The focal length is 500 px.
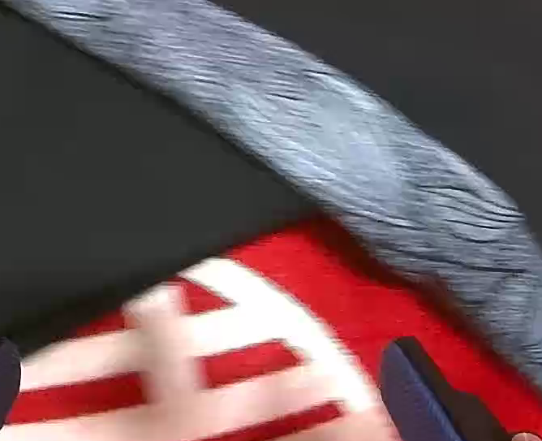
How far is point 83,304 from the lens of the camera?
16.9cm

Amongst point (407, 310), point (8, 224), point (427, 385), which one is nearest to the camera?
point (427, 385)

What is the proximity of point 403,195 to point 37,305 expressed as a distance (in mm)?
150

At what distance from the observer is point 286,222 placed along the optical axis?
7.66 inches

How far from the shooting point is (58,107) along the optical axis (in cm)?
17.9

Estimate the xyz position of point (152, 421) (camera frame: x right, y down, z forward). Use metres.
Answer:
(-0.043, 0.078, 0.177)

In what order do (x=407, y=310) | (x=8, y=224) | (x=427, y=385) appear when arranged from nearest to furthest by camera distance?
1. (x=427, y=385)
2. (x=8, y=224)
3. (x=407, y=310)

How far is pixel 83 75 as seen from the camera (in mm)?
185

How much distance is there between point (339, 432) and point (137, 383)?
0.09 m

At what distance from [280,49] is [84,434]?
174 mm

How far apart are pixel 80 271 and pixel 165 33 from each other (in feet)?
0.33

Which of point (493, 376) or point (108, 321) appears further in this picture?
point (493, 376)

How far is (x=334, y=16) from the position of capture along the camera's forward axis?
0.724ft

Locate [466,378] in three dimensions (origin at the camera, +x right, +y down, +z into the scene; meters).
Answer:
(0.101, 0.079, 0.231)

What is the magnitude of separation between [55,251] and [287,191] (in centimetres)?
9.1

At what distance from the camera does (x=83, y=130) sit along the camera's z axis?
179 mm

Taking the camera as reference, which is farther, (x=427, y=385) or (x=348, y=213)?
(x=348, y=213)

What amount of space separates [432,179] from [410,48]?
7.1cm

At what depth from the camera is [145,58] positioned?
190 millimetres

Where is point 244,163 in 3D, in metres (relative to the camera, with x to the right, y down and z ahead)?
(-0.010, -0.022, 0.194)

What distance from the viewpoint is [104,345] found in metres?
0.18

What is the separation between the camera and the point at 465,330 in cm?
23.4
